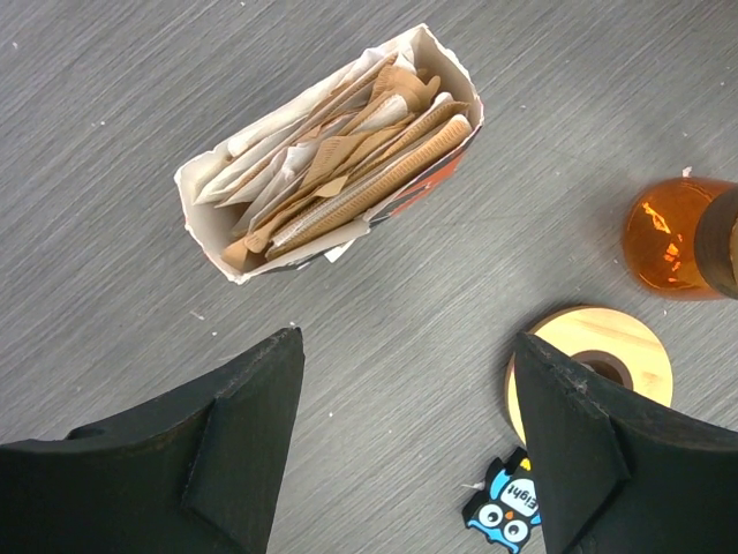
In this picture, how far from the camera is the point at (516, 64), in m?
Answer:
Approximately 0.343 meters
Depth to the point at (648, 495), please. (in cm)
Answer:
Approximately 6.1 centimeters
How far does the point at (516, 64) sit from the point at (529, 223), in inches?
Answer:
Approximately 4.4 inches
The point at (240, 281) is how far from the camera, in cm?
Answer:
Approximately 22.9 centimeters
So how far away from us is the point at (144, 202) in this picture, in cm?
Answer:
Approximately 36.1 centimeters
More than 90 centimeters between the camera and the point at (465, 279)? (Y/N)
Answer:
N
